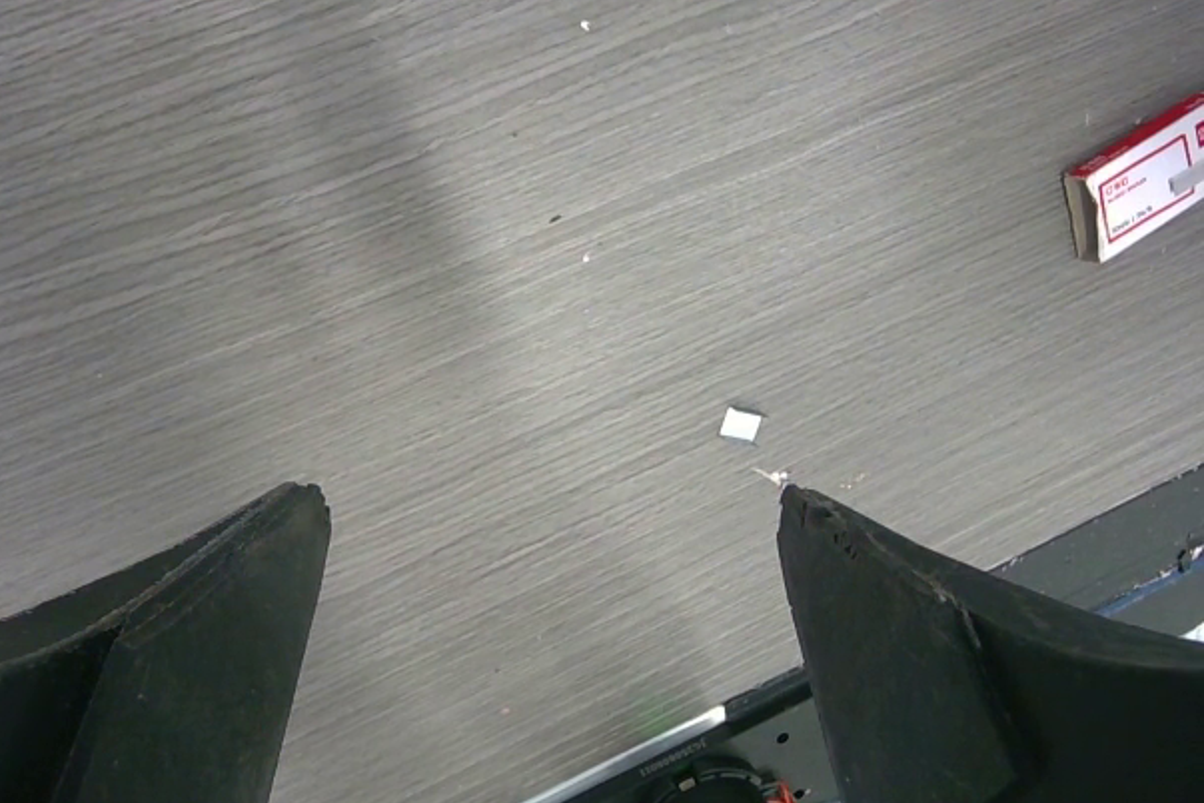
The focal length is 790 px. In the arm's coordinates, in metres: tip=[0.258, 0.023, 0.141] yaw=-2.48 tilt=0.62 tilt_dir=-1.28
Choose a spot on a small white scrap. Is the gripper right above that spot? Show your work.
Small white scrap: at (741, 426)
Spot straight below the gripper: (458, 347)
Error right in the picture ≈ 0.110 m
Error up in the picture ≈ -0.039 m
Picture right, in the arm's axes = (cos(yaw), sin(yaw)) = (cos(-2.48), sin(-2.48)) = (-0.789, -0.614)
Picture up, in the arm's axes = (-sin(yaw), cos(yaw)) = (0.614, -0.789)
Move = error right × picture right + error up × picture up = 0.110 × (-0.789, -0.614) + (-0.039) × (0.614, -0.789) = (-0.111, -0.037) m
New position = tip + move = (0.258, 0.023) + (-0.111, -0.037) = (0.147, -0.014) m
Length of the move = √((-0.111)² + (-0.037)²) = 0.117 m
Lined up (within 0.02 m)? 0.117 ≥ 0.02, so no
